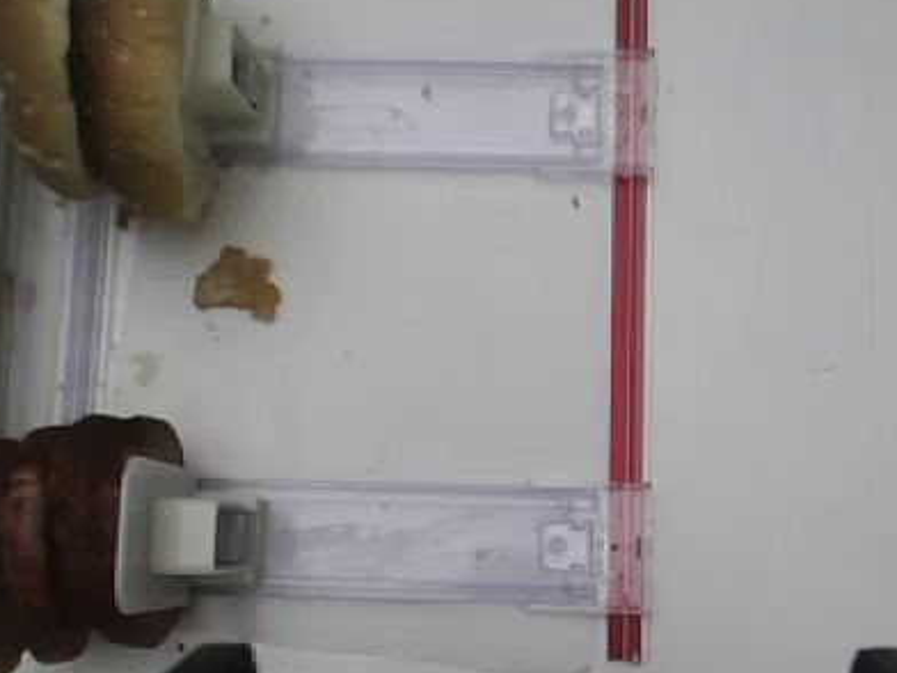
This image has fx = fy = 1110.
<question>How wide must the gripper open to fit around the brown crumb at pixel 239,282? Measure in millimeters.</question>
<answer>The brown crumb at pixel 239,282 has a width of 24 mm.</answer>
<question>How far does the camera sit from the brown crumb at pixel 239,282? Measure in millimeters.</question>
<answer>From where the picture was taken, the brown crumb at pixel 239,282 is about 341 mm away.</answer>
